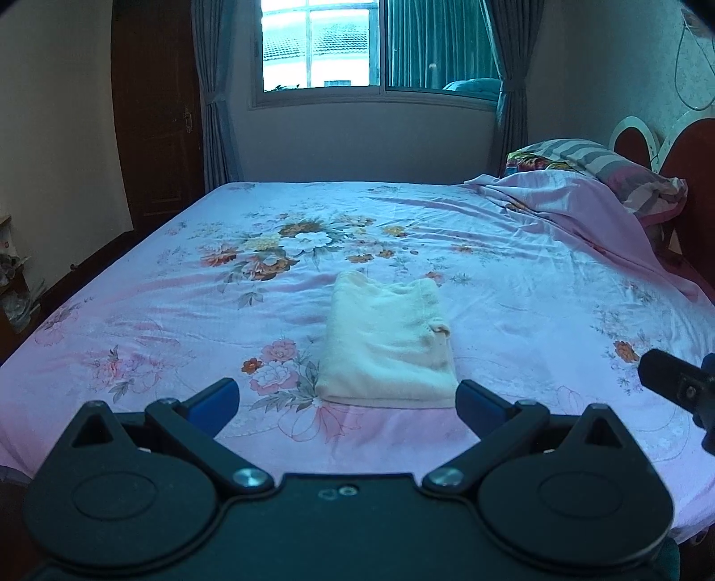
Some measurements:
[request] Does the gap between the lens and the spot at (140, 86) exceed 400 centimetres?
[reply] No.
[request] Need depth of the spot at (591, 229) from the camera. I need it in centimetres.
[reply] About 79.4 centimetres.
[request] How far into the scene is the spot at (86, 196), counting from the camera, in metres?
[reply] About 1.855 metres.
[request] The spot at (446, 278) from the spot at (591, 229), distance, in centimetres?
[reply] It's about 57.4 centimetres.
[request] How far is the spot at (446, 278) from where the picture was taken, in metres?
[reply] About 0.672 metres from the camera.
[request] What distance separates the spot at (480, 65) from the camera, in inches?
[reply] That's 68.6 inches.
